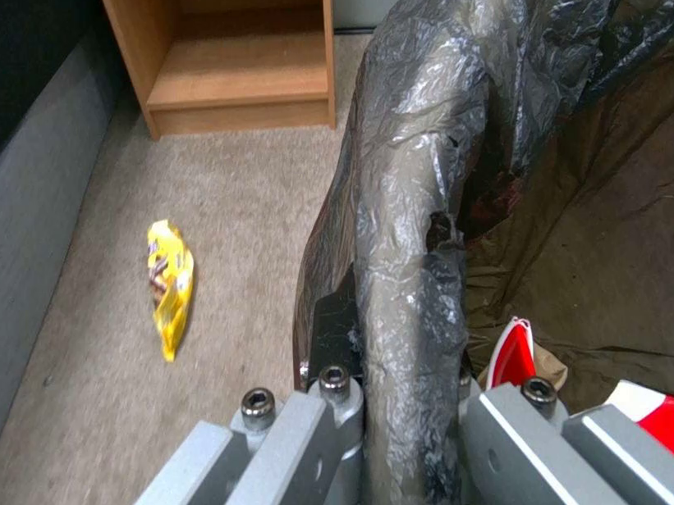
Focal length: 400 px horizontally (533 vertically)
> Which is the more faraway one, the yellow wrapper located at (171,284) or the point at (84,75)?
point at (84,75)
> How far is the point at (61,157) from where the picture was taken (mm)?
705
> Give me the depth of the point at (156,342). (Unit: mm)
606
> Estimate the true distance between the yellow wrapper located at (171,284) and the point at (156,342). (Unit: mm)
69
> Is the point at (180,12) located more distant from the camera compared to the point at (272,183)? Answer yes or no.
yes
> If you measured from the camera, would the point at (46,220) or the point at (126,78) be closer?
point at (46,220)
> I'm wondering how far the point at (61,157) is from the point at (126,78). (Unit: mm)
337
